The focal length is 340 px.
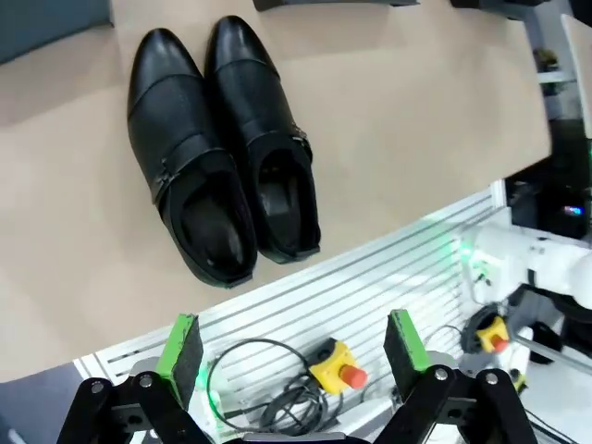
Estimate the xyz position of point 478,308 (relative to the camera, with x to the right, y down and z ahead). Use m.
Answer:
(0.491, 0.218, 0.790)

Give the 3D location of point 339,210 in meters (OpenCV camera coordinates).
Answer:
(0.058, -0.022, 0.433)

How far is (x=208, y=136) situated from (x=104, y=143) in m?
0.131

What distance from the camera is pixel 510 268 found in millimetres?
662

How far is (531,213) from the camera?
6.988 ft

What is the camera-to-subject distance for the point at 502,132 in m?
0.567

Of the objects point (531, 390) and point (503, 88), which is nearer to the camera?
point (503, 88)

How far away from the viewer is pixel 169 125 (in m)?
0.278

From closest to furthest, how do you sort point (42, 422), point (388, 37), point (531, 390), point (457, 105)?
point (388, 37) < point (457, 105) < point (42, 422) < point (531, 390)

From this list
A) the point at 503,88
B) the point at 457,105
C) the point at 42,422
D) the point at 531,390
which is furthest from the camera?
the point at 531,390

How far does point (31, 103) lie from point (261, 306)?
0.456 m

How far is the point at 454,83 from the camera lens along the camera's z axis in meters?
0.495

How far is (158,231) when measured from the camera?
13.53 inches

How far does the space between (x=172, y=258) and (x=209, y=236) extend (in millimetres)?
78

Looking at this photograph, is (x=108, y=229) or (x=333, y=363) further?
(x=333, y=363)

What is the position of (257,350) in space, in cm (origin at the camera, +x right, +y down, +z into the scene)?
(-6.6, 21.5, 56.0)

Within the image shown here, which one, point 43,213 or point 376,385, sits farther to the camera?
point 376,385

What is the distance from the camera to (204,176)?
0.274 m

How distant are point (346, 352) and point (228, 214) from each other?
399 mm

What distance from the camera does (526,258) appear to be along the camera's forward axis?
2.023 feet

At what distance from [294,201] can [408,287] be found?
0.459 metres

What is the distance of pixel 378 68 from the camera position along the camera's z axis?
0.428 metres

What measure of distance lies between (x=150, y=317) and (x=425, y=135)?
457 mm
